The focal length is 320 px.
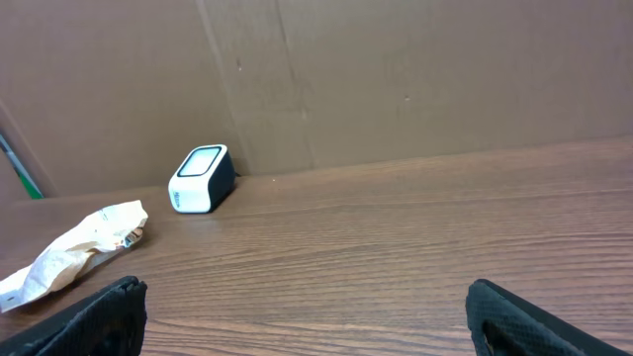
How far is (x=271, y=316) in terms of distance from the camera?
0.335m

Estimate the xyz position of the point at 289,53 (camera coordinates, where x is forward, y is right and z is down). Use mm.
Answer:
(575, -44, -220)

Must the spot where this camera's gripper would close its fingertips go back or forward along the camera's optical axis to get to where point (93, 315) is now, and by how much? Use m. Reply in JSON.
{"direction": "back", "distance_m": 0.022}

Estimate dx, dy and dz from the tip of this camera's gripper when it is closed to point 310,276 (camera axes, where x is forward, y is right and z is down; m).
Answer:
(0.285, -0.004, 0.083)

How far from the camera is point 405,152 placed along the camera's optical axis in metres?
0.611

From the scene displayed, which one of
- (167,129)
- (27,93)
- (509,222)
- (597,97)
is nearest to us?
(509,222)

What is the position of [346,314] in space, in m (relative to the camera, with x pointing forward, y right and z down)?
(0.318, 0.033, 0.138)

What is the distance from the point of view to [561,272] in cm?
30.9

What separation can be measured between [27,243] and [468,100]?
34.36 inches

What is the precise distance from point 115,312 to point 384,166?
1.832 feet

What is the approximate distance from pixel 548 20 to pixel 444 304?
0.449m

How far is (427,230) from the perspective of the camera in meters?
0.408

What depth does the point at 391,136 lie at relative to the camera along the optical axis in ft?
1.978

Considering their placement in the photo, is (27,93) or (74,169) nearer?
(27,93)

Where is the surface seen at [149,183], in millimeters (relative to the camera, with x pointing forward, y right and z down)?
(794, -407, 17)

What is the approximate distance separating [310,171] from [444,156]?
0.851 ft

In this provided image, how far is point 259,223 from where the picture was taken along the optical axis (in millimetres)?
510

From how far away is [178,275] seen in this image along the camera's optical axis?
1.420 ft

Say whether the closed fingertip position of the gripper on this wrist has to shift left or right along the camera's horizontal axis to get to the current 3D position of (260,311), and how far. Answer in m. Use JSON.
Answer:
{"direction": "left", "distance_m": 0.057}

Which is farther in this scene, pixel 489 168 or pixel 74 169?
pixel 74 169

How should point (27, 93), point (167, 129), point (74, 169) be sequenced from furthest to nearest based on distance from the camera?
point (74, 169)
point (27, 93)
point (167, 129)

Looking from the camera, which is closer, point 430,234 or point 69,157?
point 430,234

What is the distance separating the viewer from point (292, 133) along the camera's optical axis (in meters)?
0.644

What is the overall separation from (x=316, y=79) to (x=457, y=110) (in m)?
0.253

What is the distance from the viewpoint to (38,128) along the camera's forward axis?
0.804m

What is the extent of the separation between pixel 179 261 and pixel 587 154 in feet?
2.099

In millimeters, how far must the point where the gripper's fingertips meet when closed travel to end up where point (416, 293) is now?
266
